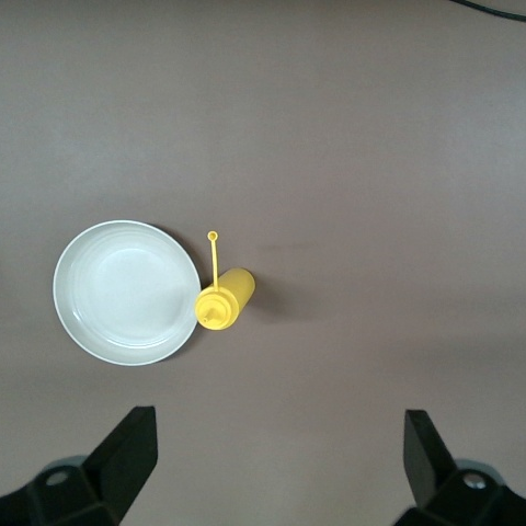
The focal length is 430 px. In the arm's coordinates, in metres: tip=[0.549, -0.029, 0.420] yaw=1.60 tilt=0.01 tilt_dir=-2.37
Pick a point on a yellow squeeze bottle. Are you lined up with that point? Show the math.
Yellow squeeze bottle: at (219, 304)
Where the gripper would land: (303, 275)
Error right in the picture ≈ -0.083 m
Error up in the picture ≈ -0.008 m
Picture right, in the arm's axes = (cos(yaw), sin(yaw)) = (cos(1.60), sin(1.60)) = (-0.029, 1.000)
Picture up, in the arm's axes = (-sin(yaw), cos(yaw)) = (-1.000, -0.029)
Move = error right * picture right + error up * picture up = -0.083 * (-0.029, 1.000) + (-0.008) * (-1.000, -0.029) = (0.010, -0.083) m
Goal = tip + move = (0.549, -0.029) + (0.010, -0.083) = (0.559, -0.112) m
Length of the move = sqrt(0.010^2 + (-0.083)^2) = 0.084 m
Lined up (within 0.02 m)? 0.084 >= 0.02, so no
